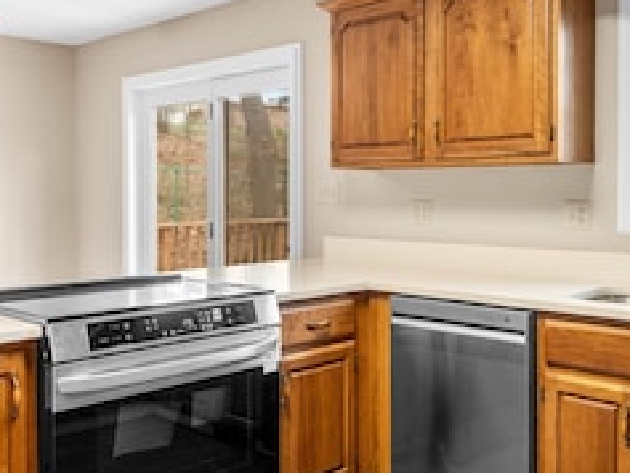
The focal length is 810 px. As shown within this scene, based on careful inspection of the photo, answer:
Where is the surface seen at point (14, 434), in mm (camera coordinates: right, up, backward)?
(-775, -524, -2183)

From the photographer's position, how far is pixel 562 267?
3170mm

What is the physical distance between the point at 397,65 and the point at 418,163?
1.42 feet

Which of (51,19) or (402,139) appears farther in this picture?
(51,19)

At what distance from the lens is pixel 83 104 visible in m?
6.49

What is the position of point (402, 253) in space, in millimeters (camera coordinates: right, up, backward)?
(435, -88, -3846)

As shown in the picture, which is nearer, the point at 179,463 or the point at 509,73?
the point at 179,463

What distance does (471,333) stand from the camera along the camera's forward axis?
274 cm

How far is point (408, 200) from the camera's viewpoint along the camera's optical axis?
3.88m

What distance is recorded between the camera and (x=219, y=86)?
5.17 metres

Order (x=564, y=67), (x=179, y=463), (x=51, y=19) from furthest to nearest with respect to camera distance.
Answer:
(x=51, y=19), (x=564, y=67), (x=179, y=463)

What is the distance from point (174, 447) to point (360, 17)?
6.72 ft

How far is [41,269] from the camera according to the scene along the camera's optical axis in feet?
21.0

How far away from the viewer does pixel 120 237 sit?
6.11 m

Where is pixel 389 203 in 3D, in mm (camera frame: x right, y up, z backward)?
(383, 158, -3977)

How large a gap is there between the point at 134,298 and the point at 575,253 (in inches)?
66.7

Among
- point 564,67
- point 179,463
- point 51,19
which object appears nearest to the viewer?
point 179,463

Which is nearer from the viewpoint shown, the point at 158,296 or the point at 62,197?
the point at 158,296

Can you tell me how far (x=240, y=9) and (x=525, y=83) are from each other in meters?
2.40

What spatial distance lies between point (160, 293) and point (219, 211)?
2522 mm

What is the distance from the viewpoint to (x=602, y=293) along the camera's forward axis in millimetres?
2873

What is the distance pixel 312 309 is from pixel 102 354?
948 mm

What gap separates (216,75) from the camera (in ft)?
16.8
